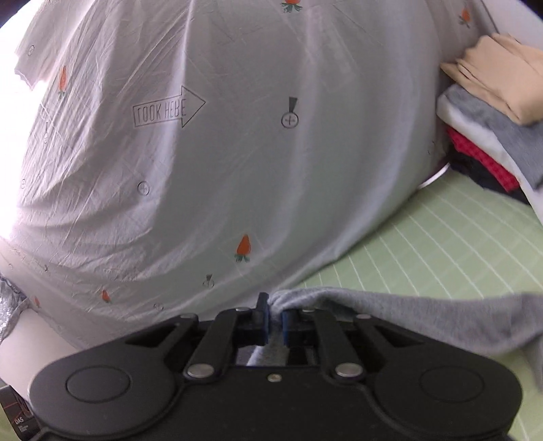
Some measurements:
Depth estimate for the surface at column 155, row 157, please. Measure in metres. Looks like 0.391 m.
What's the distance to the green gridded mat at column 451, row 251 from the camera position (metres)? It's 0.339 m away.
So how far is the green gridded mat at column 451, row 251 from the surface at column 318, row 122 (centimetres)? Roughly 30.1 cm.
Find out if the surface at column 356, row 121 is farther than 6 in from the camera Yep.
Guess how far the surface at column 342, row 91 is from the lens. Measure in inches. 13.7 in or so.
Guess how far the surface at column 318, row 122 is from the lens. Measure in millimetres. Roughly 376 mm.
